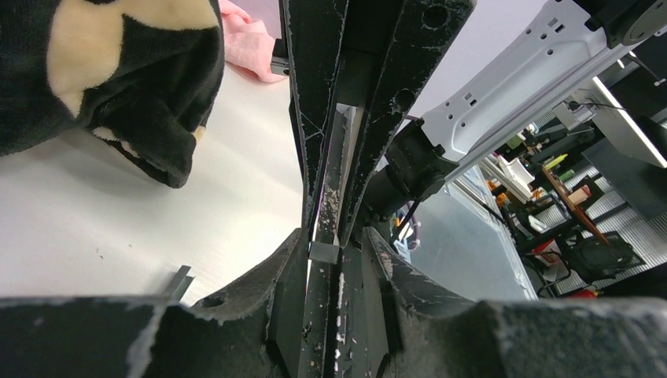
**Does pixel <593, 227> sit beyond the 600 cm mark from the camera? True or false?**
false

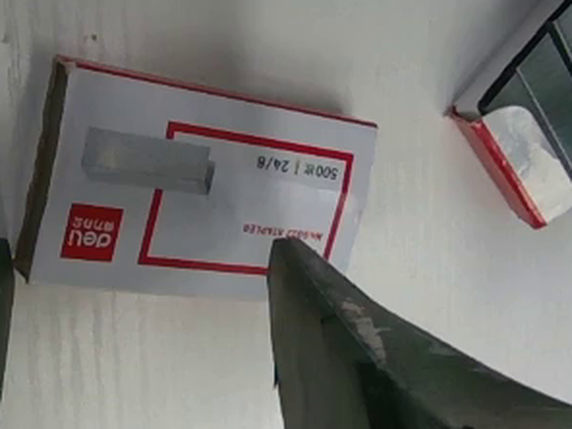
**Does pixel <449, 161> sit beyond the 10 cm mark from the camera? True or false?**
true

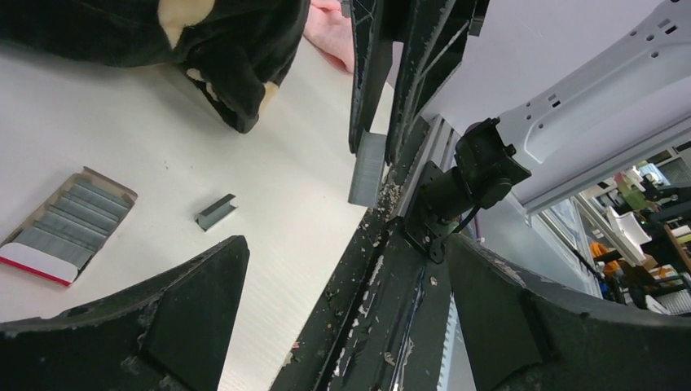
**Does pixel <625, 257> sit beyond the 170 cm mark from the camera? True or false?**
false

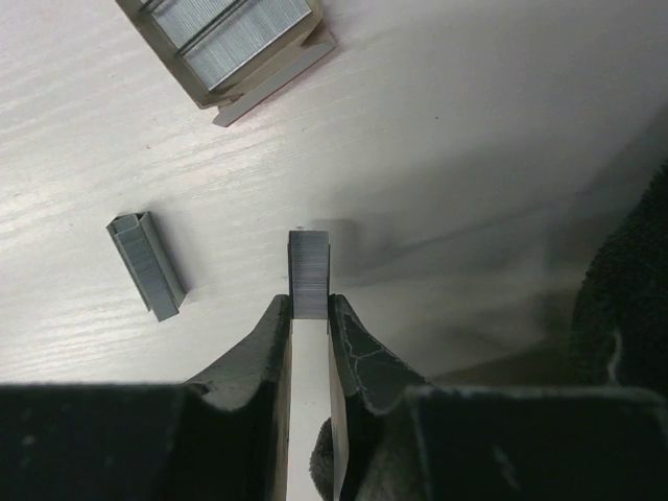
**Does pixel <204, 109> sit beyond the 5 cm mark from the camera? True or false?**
true

